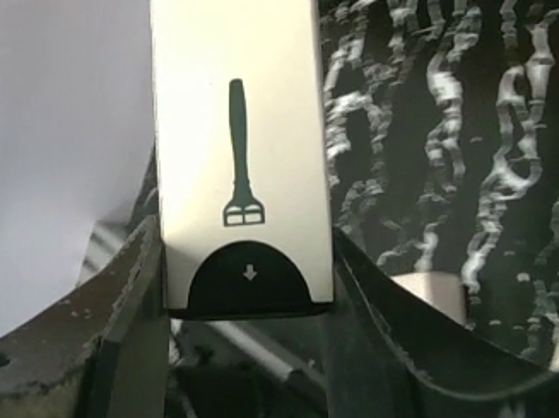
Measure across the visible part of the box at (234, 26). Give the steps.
True span ~ 3.1 cm
Edges: (153, 31), (317, 22)
Span in pixels = sqrt((317 - 153)**2 + (31 - 22)**2) = 164 px
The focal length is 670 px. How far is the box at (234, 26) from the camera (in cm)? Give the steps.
Distance = focal length * true span / span in pixels = 670 * 3.1 / 164 = 12.7 cm
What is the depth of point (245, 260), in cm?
12.0
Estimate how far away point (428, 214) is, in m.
0.415
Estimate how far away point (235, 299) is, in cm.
12.0
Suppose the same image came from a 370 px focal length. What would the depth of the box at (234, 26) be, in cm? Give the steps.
Distance = focal length * true span / span in pixels = 370 * 3.1 / 164 = 7.0 cm
